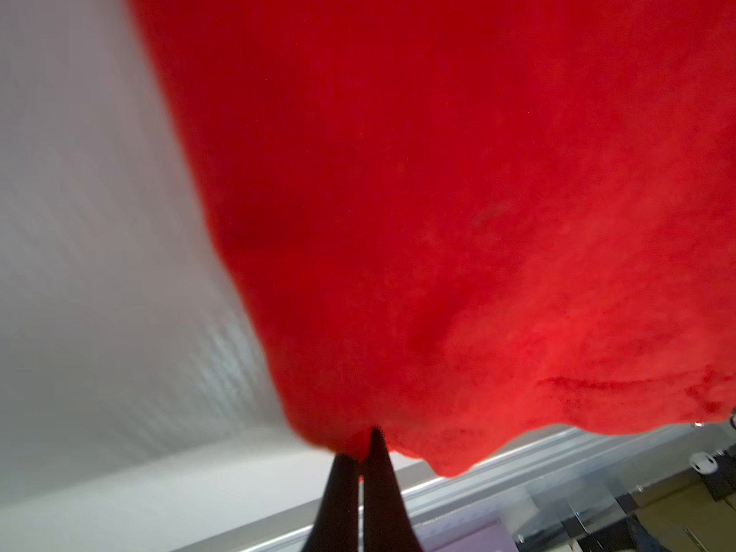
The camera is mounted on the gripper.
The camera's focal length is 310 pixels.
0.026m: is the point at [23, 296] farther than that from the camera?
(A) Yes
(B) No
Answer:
A
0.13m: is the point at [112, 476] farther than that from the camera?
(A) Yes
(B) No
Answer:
B
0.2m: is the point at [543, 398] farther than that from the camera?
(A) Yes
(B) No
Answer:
B
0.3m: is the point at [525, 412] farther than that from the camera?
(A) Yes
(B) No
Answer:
B
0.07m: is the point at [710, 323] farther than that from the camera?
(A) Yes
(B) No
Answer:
A
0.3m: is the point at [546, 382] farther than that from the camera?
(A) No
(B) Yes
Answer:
A
